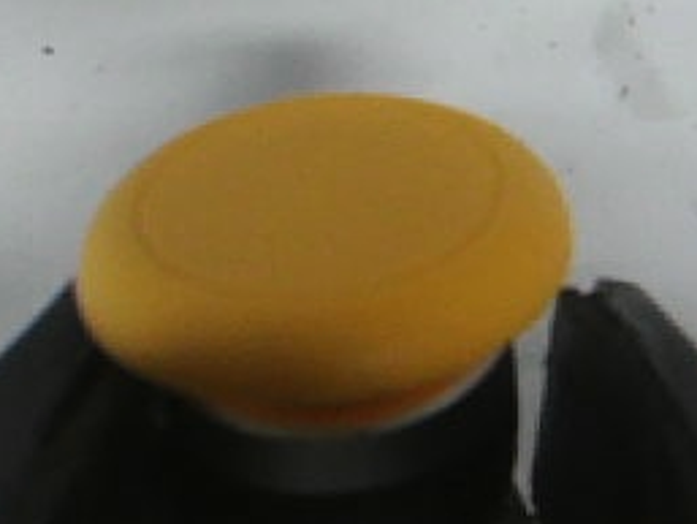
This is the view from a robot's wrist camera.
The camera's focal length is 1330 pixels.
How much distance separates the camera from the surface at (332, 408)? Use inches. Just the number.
3.8
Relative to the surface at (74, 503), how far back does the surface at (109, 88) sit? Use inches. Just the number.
3.0
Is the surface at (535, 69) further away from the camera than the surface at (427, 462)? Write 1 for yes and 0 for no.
1
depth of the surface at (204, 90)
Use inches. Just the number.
6.5
